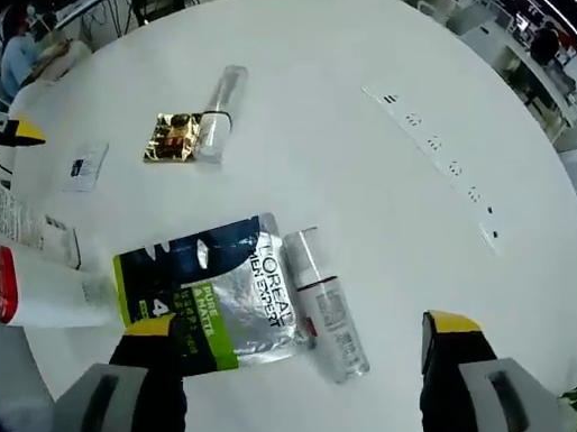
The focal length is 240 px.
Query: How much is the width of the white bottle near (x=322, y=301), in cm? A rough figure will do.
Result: 3
